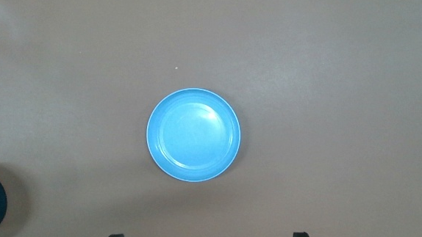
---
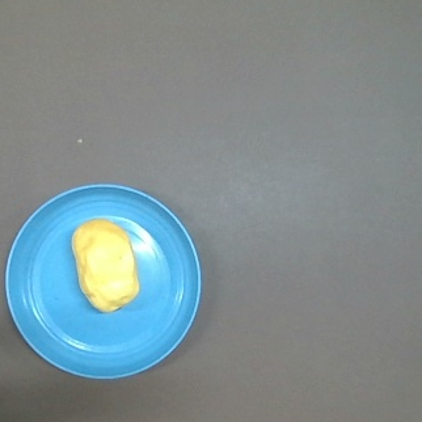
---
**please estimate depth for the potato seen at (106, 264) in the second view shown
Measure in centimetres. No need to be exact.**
48 centimetres.

